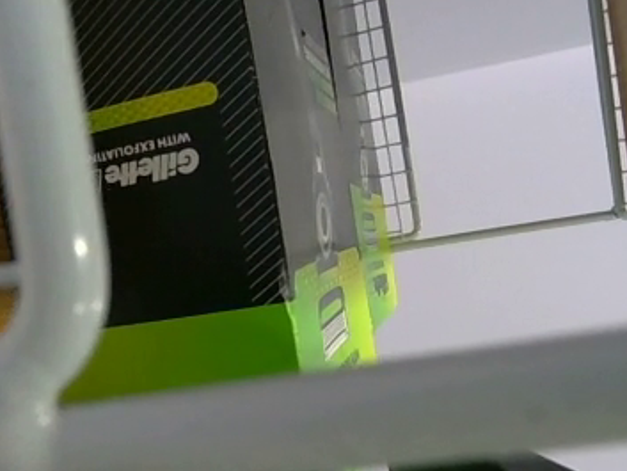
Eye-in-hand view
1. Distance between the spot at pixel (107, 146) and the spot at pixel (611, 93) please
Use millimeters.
It's about 236 mm.
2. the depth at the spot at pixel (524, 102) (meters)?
The camera is 0.779 m from the spot at pixel (524, 102).
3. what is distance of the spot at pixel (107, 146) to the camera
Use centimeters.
That's 13.3 cm.
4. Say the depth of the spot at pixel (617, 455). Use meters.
0.755 m or so.
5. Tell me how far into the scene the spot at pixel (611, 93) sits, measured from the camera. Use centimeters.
I'd say 30.4 cm.
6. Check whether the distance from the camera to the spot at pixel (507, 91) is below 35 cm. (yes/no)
No.
